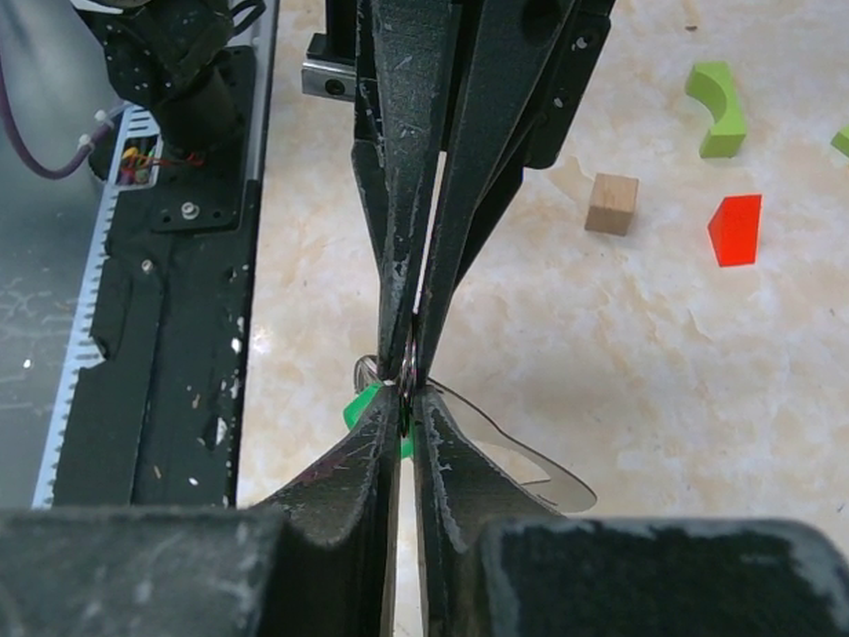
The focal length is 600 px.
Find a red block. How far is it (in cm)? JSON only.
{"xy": [735, 221], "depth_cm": 40.4}
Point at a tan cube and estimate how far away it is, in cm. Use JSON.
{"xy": [612, 193], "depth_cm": 41.5}
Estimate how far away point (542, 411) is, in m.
0.383
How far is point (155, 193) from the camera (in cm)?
47.6
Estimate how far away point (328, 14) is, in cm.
16.3
